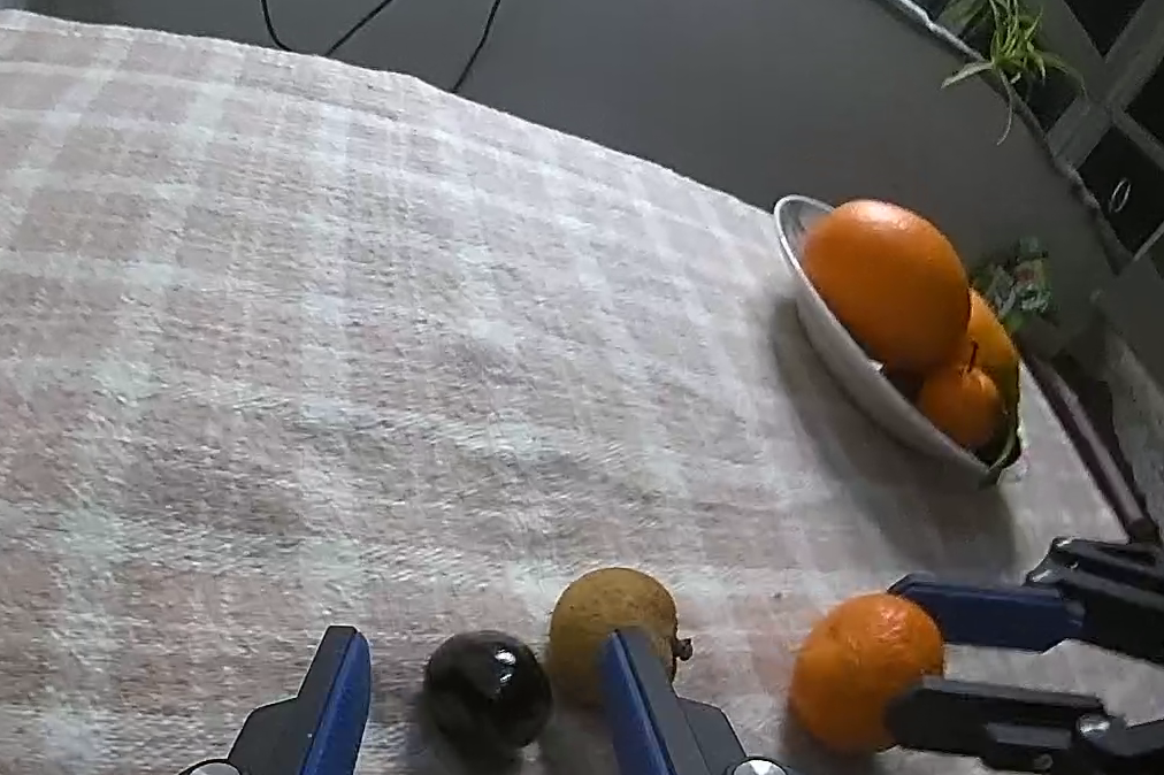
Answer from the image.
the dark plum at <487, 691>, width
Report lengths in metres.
0.024
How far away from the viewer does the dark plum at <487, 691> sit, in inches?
4.6
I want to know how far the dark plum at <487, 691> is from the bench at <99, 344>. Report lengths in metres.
0.116
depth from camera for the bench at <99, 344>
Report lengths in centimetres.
14.6
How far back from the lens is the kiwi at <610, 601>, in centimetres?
13.5
